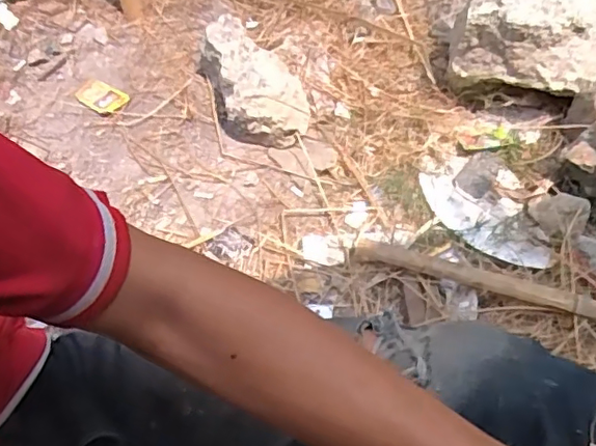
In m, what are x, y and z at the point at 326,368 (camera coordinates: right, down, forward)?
(0.016, 0.083, 0.339)

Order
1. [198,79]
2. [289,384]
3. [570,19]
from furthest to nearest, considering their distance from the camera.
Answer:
[198,79] → [570,19] → [289,384]

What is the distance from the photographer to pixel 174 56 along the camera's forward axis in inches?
49.85

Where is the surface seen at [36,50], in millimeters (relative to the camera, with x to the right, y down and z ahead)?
(-557, -369, 1264)

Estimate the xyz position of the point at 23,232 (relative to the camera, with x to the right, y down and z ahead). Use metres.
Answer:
(-0.135, 0.005, 0.292)

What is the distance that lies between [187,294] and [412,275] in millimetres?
646

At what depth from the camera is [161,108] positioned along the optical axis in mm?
1175

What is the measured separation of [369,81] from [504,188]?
365 millimetres

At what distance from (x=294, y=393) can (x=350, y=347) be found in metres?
0.042

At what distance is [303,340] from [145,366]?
252mm

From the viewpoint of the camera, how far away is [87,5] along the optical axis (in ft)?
4.339

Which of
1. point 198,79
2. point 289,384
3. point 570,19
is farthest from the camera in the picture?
point 198,79

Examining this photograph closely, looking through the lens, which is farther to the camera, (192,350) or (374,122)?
(374,122)

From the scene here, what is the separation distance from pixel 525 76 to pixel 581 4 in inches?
7.57

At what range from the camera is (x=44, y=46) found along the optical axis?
1269 mm

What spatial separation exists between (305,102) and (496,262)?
1.537ft

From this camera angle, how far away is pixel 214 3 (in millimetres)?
1362

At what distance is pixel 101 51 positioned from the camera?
1.260 meters

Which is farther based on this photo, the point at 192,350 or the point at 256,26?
the point at 256,26

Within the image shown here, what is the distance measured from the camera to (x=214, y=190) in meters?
1.113

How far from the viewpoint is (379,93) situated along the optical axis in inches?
48.19

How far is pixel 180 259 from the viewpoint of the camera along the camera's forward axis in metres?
0.358

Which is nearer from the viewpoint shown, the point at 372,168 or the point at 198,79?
the point at 372,168
